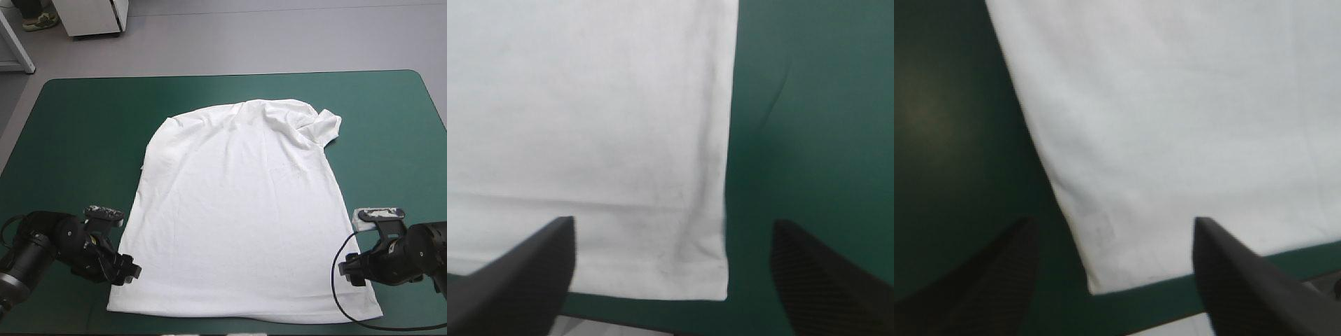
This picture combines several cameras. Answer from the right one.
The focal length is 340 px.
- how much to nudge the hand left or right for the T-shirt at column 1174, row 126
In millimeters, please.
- 28 mm right
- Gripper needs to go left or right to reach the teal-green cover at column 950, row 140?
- left
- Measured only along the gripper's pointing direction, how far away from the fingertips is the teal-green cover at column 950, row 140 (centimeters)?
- 4 cm
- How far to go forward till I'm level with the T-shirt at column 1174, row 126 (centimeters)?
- 6 cm
